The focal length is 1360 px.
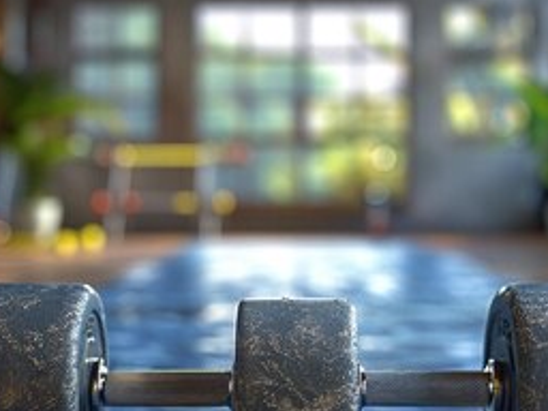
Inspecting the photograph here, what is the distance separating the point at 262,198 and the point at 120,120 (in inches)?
57.0

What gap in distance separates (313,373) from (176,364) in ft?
4.96

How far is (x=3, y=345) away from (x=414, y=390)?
522mm

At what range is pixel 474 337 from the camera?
147 inches

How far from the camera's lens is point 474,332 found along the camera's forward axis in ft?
12.6

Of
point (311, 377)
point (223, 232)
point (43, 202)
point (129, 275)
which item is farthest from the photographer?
point (223, 232)

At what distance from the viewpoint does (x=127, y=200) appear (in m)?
11.6

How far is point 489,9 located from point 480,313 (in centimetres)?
825

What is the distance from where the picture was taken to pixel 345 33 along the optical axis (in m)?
12.3

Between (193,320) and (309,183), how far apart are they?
8158 mm

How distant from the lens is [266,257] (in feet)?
25.8

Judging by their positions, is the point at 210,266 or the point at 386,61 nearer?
the point at 210,266

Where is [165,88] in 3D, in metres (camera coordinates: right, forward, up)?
(-0.97, 12.29, 1.05)

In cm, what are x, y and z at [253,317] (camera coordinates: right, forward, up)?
(-3, 171, -14)

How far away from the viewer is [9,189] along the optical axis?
10.7 m

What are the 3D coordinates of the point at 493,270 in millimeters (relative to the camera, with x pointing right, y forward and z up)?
(1094, 6758, -325)

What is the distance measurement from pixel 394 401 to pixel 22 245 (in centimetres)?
812

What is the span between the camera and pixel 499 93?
40.5ft

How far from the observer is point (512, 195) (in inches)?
490

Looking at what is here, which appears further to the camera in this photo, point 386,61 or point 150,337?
point 386,61

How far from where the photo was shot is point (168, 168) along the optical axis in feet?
40.9

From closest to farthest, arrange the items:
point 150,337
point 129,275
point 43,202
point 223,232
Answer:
point 150,337, point 129,275, point 43,202, point 223,232
